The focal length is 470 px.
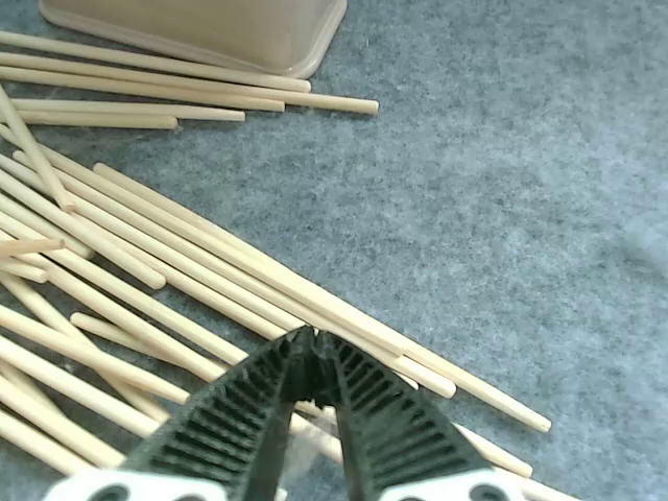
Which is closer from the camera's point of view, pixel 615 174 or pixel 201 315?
pixel 201 315

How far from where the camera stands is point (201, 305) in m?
0.170

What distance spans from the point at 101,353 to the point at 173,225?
0.165 feet

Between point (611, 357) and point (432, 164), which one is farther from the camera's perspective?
point (432, 164)

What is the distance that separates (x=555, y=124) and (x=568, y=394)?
11.5 cm

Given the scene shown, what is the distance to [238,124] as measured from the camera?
204 millimetres

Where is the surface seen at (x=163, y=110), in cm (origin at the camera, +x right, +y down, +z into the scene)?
(-7.7, -6.0, 20.0)

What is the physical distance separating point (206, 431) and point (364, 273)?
0.096 metres

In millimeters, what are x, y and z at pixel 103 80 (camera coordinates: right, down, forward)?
(-106, -74, 207)

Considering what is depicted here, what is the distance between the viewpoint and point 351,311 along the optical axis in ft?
0.535

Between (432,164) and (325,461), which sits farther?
(432,164)

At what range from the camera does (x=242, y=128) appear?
0.203m

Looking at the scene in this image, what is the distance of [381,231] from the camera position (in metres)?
0.183

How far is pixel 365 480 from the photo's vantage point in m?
0.079

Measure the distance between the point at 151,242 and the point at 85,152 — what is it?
57mm

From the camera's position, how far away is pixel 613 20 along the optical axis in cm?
23.7

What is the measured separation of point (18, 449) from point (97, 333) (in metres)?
0.042

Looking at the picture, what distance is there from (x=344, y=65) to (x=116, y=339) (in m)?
0.153

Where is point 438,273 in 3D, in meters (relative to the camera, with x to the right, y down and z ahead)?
(0.035, 0.009, 0.177)

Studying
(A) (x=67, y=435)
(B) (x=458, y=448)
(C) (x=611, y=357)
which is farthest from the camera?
(C) (x=611, y=357)

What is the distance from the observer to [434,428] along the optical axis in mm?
90

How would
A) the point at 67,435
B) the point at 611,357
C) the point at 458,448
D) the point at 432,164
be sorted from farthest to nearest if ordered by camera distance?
1. the point at 432,164
2. the point at 611,357
3. the point at 67,435
4. the point at 458,448

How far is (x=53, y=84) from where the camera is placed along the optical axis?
20.8 centimetres
